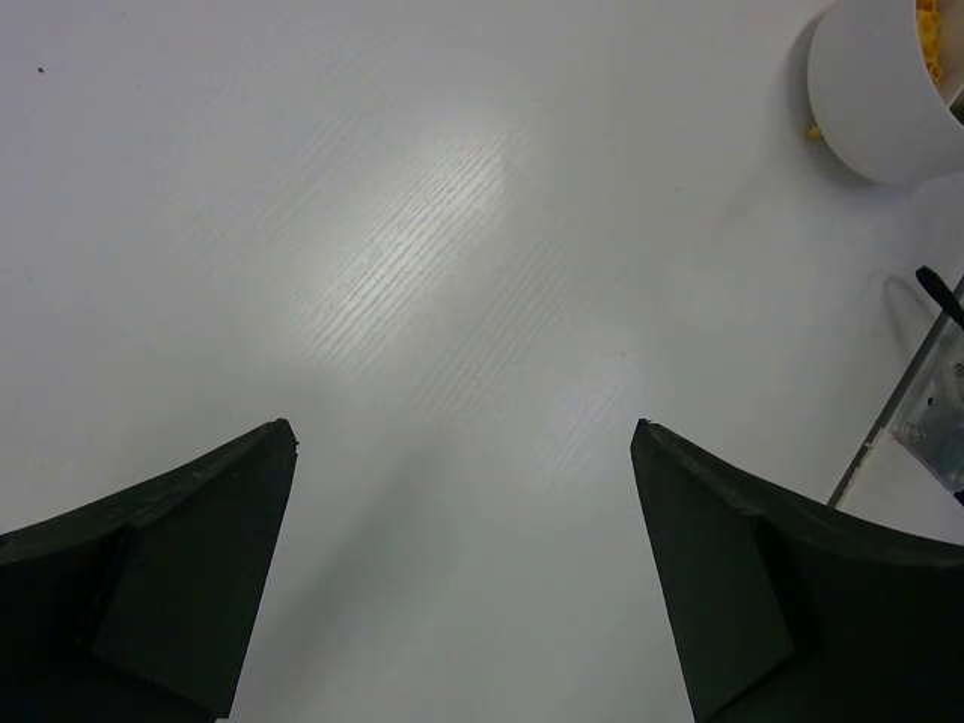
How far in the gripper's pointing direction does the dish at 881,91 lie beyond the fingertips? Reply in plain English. The along-axis distance from the fingertips to the dish at 881,91 works out to 27.7 centimeters.
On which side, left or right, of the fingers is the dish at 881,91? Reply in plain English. The dish at 881,91 is positioned to the gripper's right.
